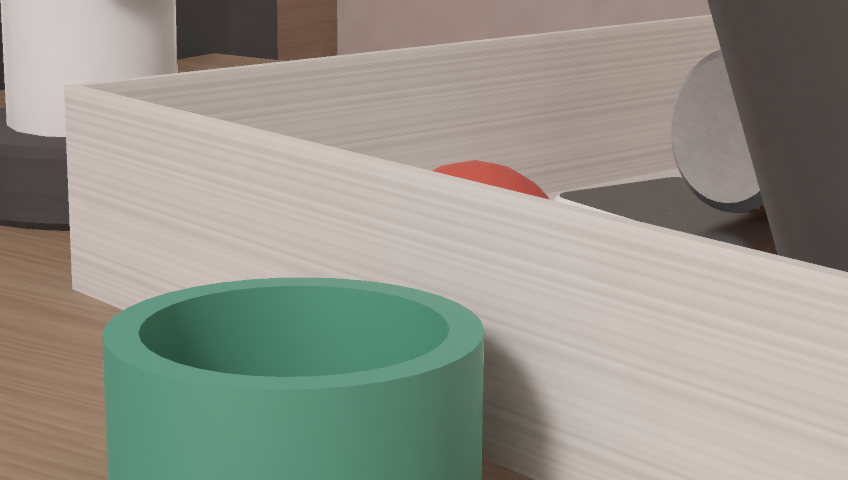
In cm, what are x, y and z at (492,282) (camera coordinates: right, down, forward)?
(1.8, 1.1, 46.1)

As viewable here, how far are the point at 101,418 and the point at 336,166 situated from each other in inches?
3.92

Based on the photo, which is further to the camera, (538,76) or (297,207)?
(538,76)

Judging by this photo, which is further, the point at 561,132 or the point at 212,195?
the point at 561,132

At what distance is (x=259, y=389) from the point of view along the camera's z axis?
0.383m

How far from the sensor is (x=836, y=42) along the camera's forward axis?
40.2 centimetres

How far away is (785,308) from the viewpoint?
0.388 m

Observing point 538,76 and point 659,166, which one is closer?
point 538,76

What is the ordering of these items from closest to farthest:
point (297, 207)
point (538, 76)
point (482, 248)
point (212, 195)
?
point (482, 248)
point (297, 207)
point (212, 195)
point (538, 76)

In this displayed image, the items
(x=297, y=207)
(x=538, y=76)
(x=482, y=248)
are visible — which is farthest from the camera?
(x=538, y=76)

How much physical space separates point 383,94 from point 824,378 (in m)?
0.355

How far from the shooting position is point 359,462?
1.281 feet

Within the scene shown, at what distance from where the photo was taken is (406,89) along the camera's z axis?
2.354 ft

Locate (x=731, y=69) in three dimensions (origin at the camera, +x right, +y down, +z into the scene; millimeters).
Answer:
(81, -45, 458)

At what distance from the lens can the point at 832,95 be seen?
407 millimetres

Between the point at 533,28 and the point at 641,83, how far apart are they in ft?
9.158

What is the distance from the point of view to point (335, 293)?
0.464 metres

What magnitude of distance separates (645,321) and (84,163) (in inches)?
10.39

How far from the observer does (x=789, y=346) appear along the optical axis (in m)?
0.389

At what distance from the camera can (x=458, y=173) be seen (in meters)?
0.539

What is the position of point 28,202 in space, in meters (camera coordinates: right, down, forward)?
(-0.163, -0.015, 0.716)

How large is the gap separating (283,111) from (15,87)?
136 mm
